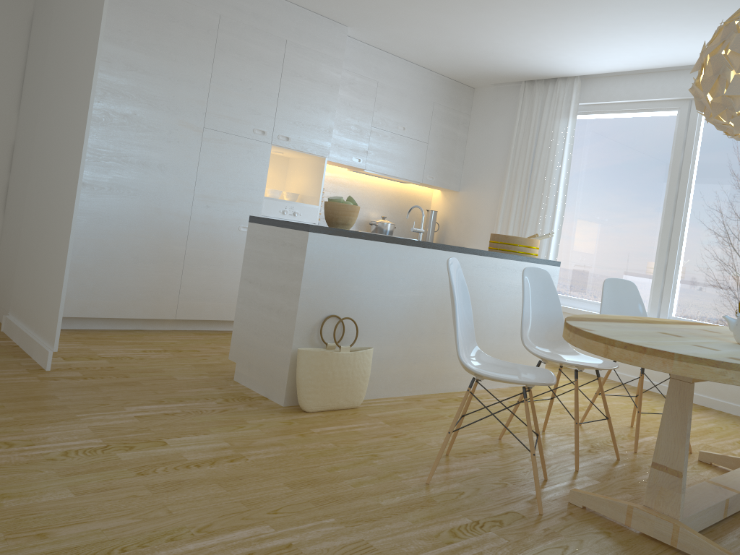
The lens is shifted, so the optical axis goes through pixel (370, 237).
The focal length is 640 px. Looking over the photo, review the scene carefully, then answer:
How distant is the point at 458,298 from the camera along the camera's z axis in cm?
278

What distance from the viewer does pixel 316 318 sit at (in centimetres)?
338

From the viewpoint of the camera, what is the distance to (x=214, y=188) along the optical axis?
4888 mm

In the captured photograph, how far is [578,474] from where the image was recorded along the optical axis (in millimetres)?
2921

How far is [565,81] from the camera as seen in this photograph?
20.2 ft

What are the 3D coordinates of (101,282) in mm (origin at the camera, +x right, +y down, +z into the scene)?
(-1845, 310, 4395)

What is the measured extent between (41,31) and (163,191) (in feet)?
4.28

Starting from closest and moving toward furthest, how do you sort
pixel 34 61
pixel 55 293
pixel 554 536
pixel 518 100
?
pixel 554 536 < pixel 55 293 < pixel 34 61 < pixel 518 100

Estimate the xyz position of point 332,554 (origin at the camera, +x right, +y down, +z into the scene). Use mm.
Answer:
(-111, 932, 1877)

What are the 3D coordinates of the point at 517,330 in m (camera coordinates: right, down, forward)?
(1.06, 0.67, 4.61)

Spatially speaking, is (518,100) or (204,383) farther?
(518,100)

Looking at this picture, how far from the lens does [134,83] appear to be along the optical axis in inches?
173

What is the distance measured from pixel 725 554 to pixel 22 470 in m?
2.35

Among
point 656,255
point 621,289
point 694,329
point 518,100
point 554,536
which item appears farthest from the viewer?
point 518,100

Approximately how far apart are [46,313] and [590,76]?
4985mm

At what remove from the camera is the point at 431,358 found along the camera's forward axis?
13.2ft

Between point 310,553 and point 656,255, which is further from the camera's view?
point 656,255

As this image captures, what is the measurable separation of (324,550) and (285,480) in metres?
0.50

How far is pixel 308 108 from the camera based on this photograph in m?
5.38

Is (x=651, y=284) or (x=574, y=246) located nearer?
(x=651, y=284)

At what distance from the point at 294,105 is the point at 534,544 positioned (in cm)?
397

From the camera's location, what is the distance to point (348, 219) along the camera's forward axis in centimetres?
356

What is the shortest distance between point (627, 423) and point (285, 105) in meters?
3.45
